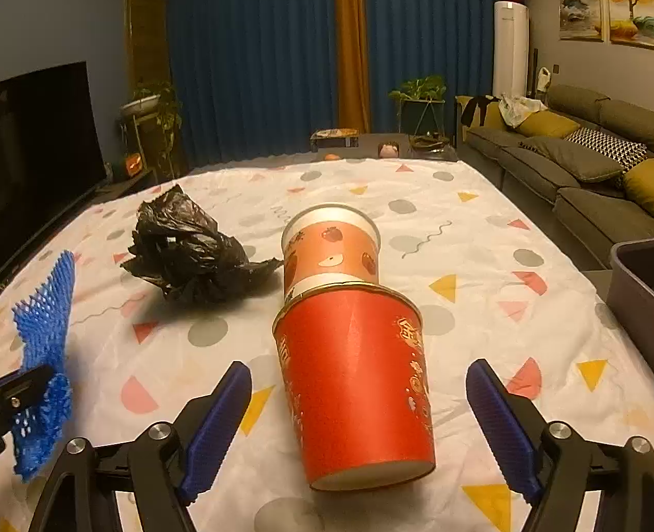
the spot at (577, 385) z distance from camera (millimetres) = 143
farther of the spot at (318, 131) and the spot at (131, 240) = spot at (318, 131)
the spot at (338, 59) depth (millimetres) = 2602
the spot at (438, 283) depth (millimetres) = 240
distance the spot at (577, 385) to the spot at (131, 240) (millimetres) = 485
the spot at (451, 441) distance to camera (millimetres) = 134
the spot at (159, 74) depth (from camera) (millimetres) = 2355
